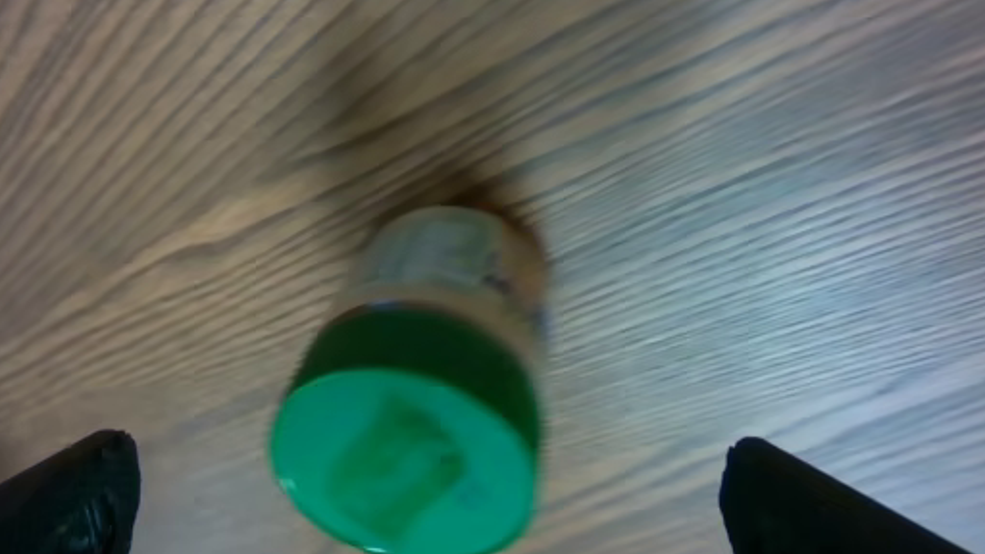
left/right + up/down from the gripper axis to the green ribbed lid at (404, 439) 0.7 centimeters left, 3.0 centimeters down
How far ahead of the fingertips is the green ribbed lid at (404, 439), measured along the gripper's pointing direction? about 3.9 centimeters
